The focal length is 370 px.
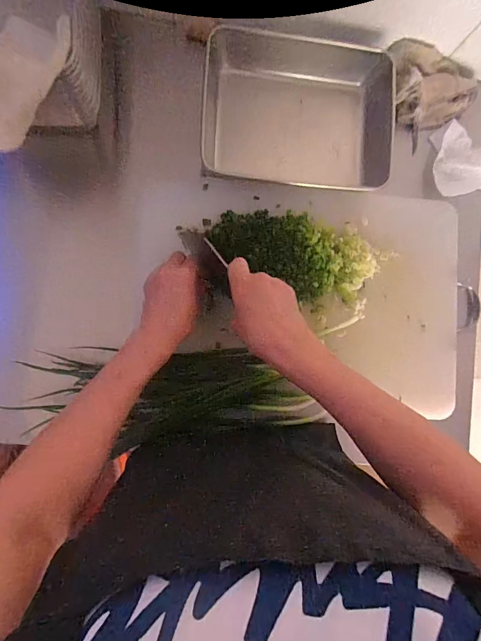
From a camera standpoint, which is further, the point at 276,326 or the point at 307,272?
the point at 307,272

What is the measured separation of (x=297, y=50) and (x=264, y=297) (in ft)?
1.29

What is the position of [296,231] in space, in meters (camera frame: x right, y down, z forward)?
(0.073, -0.116, 0.490)

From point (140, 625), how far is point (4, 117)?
1.464 feet

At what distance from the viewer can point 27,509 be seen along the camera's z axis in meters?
0.26

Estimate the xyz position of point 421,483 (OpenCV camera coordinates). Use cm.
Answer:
(14.2, 12.9, 29.5)

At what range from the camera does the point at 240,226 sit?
492mm

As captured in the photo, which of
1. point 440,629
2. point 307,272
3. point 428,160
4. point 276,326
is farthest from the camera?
point 428,160

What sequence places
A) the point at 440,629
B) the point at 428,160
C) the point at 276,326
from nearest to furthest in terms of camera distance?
the point at 440,629, the point at 276,326, the point at 428,160

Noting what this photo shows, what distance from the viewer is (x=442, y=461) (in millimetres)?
299

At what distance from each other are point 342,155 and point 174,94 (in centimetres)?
26.8

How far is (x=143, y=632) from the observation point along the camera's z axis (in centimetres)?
14.5

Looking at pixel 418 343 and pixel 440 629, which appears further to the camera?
pixel 418 343

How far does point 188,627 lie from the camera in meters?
0.14

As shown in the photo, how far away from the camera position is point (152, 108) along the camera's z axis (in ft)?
1.86

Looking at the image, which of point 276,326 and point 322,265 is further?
point 322,265

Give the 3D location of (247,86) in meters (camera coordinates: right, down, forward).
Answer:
(0.010, -0.330, 0.526)

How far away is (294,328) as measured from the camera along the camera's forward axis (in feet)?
1.22

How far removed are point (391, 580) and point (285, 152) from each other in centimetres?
52.3

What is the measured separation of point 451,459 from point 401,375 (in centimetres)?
23.6

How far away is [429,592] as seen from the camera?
15.8cm

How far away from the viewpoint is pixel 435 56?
534 mm

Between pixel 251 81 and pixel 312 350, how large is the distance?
40.6 centimetres
